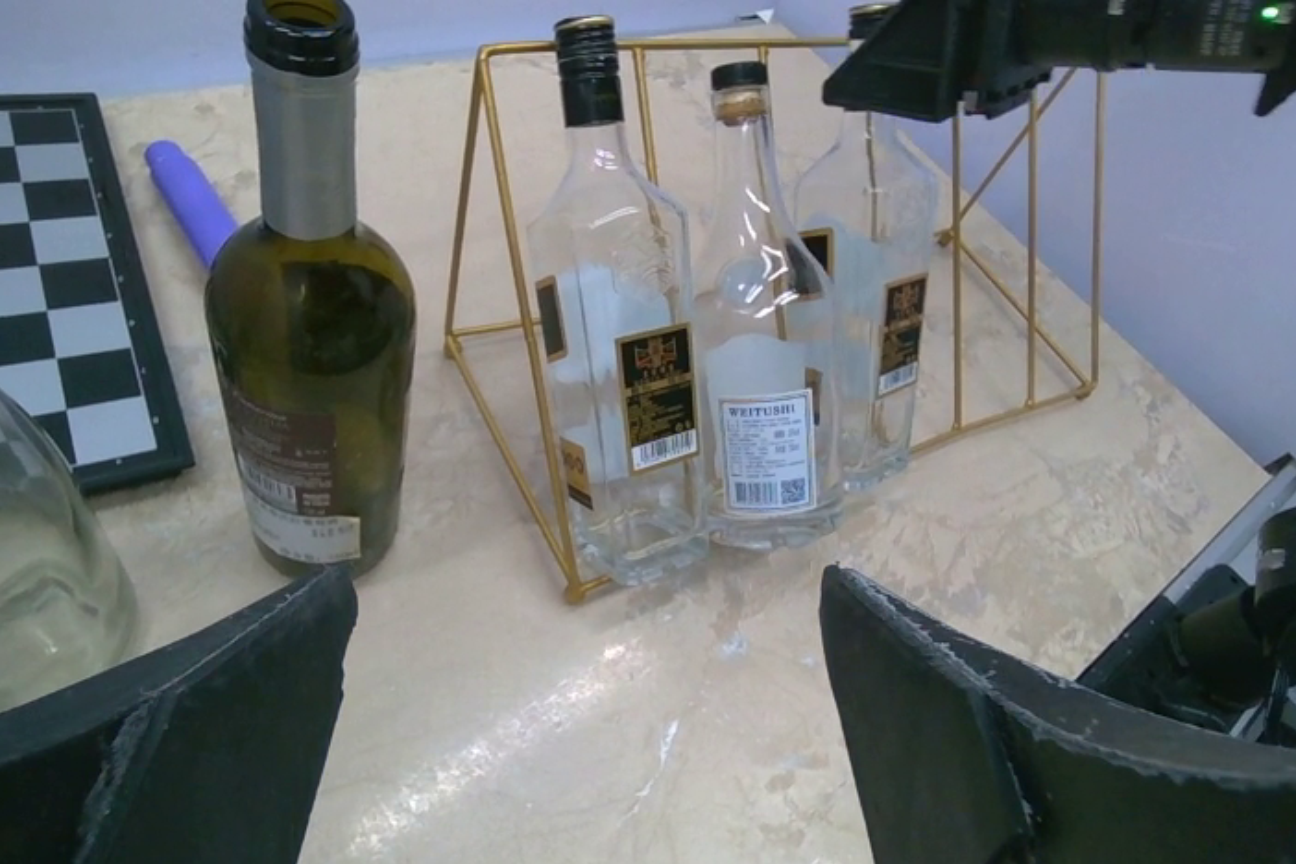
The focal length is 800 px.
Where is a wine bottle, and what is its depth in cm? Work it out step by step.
Pixel: (765, 305)
Edges: (751, 63), (780, 544)
Apparent size = sqrt((780 - 751)^2 + (544 - 63)^2) = 482 px
Real size: about 25.0 cm
Depth = focal length * real size / apparent size = 800 * 25.0 / 482 = 41.5 cm
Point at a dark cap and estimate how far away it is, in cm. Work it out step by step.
Pixel: (298, 50)
Edges: (244, 38), (357, 38)
Apparent size = 357 - 244 = 113 px
Real size: about 2.8 cm
Depth = focal length * real size / apparent size = 800 * 2.8 / 113 = 19.8 cm
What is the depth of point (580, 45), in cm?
35.9
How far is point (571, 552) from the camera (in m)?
0.428
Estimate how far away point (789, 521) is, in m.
0.432
